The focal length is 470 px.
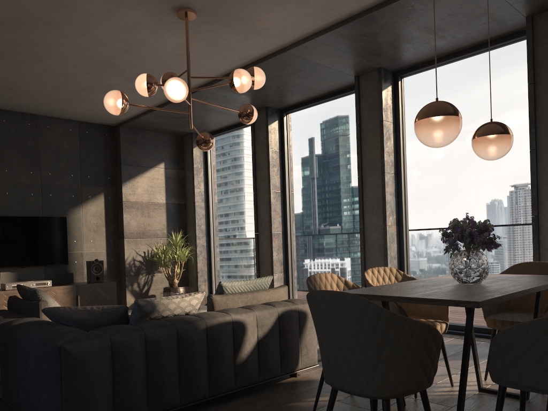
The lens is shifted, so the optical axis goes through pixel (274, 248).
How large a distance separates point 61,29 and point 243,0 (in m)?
1.73

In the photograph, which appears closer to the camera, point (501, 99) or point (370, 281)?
point (370, 281)

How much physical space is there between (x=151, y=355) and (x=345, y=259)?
154 inches

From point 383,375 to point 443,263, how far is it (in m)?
3.64

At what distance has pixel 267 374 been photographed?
3322 mm

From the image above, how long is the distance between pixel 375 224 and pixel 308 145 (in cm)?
174

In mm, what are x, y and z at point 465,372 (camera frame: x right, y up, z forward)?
(919, -593, 2264)

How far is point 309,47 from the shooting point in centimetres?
477

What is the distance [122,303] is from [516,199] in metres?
5.93

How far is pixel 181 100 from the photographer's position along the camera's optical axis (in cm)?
366

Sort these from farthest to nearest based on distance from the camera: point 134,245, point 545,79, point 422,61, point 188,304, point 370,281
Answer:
point 134,245, point 422,61, point 545,79, point 370,281, point 188,304

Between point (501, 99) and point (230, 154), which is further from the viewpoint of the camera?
point (230, 154)

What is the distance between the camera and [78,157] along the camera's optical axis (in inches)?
289

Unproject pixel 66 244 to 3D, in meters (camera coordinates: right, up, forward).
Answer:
(-3.12, 0.07, 7.10)

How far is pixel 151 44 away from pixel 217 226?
3.91 m

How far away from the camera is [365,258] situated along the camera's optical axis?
5.67 m

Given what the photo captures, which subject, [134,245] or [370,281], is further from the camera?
[134,245]

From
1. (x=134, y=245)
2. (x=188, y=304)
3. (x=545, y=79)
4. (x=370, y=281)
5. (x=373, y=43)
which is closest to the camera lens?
(x=188, y=304)

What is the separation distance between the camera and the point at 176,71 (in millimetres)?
5425

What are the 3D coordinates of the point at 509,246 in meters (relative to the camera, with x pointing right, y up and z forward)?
(2.35, 0.02, 4.73)

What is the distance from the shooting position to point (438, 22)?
4.32 meters

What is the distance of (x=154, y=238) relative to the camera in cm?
799

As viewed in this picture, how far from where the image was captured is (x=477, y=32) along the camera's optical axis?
457 centimetres
